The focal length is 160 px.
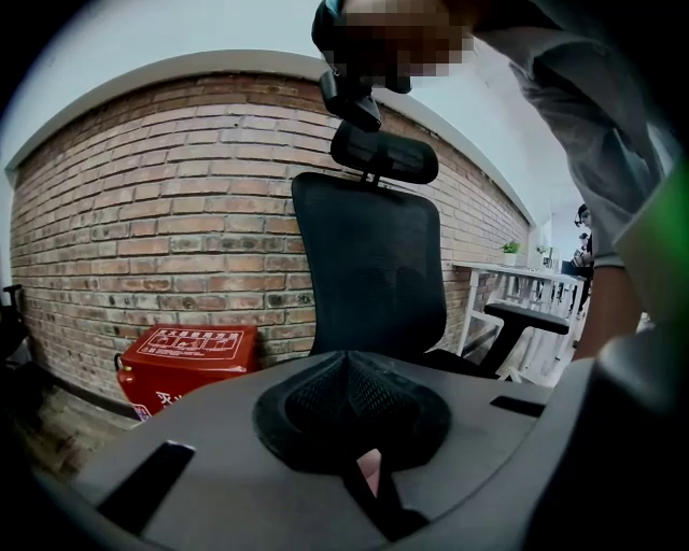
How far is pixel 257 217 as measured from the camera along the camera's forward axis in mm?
472

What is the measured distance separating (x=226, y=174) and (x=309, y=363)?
619mm

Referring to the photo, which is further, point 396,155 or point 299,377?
point 396,155

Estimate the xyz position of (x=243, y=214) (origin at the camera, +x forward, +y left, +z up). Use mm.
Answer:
(456, 341, 183)

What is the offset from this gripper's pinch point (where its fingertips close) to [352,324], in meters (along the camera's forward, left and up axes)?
(0.307, -0.002, -0.090)

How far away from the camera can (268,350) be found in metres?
0.548

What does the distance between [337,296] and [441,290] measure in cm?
40.3

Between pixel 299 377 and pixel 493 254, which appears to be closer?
pixel 299 377

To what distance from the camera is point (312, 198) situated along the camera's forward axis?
408 mm

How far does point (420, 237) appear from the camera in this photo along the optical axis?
1.705ft

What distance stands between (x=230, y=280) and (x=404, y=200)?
64.7cm

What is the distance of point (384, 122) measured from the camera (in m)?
0.560

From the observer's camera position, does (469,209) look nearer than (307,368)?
No

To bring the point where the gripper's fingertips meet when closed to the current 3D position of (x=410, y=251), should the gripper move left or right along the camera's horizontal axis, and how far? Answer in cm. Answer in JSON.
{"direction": "right", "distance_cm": 19.2}

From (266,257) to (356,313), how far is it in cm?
34.3

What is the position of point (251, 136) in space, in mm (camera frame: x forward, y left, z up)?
(407, 334, 463)

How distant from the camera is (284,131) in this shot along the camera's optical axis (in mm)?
443

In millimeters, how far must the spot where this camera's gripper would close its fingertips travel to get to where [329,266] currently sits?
310

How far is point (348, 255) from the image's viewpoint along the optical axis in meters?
0.427

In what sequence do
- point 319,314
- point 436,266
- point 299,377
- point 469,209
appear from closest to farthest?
point 299,377
point 319,314
point 436,266
point 469,209

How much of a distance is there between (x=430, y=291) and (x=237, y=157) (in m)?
0.802

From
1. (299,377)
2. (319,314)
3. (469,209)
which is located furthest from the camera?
(469,209)

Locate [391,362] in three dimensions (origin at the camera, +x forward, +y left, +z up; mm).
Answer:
(89, -26, -56)

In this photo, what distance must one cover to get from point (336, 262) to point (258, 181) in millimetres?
382

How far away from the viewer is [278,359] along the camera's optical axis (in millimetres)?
572

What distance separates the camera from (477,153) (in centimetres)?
82.3

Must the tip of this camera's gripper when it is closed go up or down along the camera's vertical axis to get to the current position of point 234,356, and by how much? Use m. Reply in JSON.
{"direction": "down", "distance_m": 0.159}
